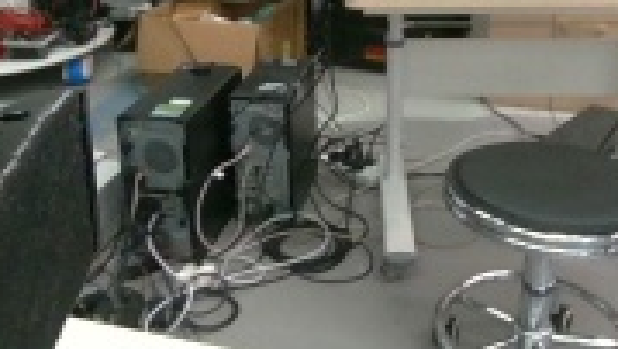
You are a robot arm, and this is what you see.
Q1. Is the spot at column 595, row 122 more in the foreground than the spot at column 557, row 243?
A1. no

Q2. In this picture, how far from the camera is the spot at column 416, row 129? Roughly is fine.
A2. 2.5 m

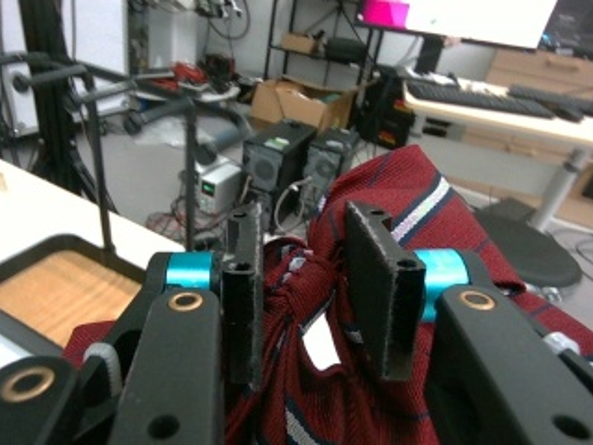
Q3. Is the spot at column 482, row 379 more in the foreground than the spot at column 410, row 356?
A3. yes

Q4. In this picture, how far from the camera is the spot at column 521, row 206? Roughly is fine.
A4. 2.3 m

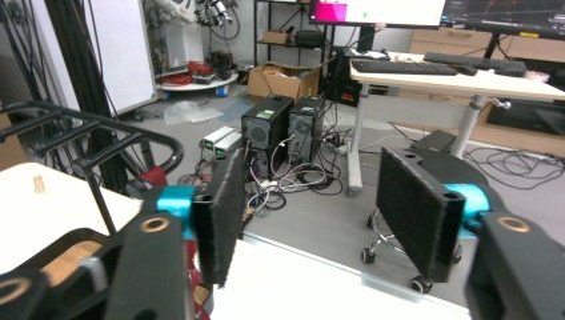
Q5. Is the spot at column 384, row 32 more in the foreground than the spot at column 376, row 56?
A5. no

Q6. In this picture, how far from the camera is the spot at column 115, row 83? Roughly is fine.
A6. 2.0 m

